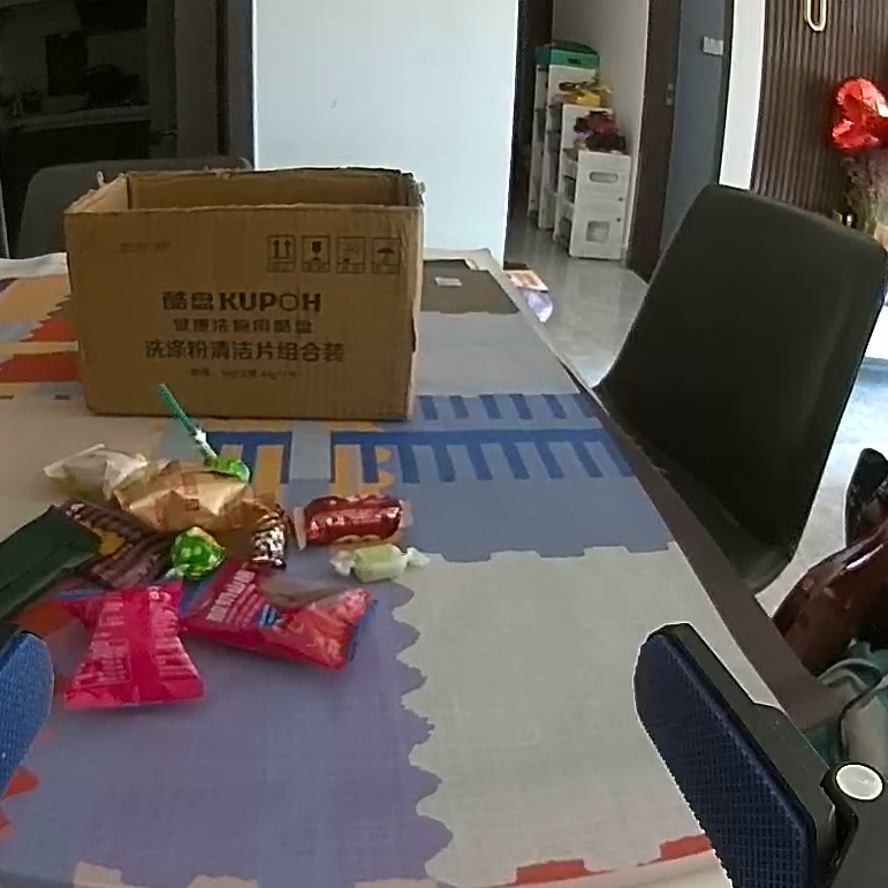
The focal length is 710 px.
distance from camera to the pink bag: 26cm
point-to-point distance the open cardboard box at pixel column 245, row 304–the pink bag at pixel column 130, row 644: 24cm
true width of the open cardboard box: 23cm
the open cardboard box camera depth: 44cm
